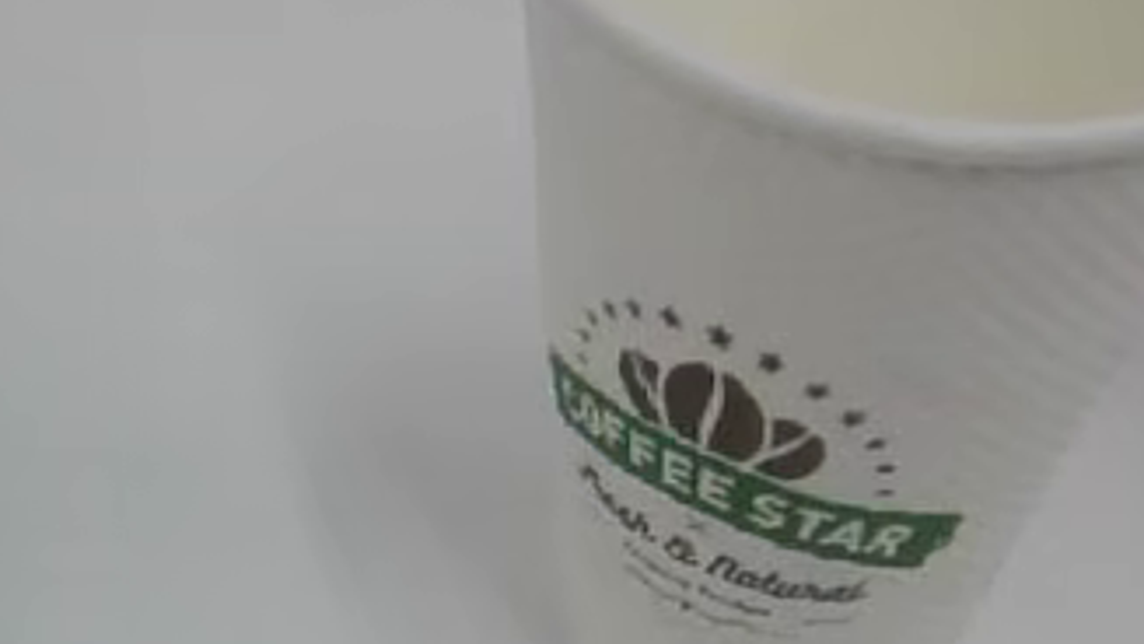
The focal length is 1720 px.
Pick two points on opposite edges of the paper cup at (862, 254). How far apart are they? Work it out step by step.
Actual span ≈ 7.5 cm
Endpoints: (530, 48), (1094, 399)
Apparent span = sqrt((1094 - 530)^2 + (399 - 48)^2) = 664 px
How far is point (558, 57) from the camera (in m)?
0.178
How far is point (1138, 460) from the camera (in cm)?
29.5
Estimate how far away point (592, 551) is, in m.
0.234
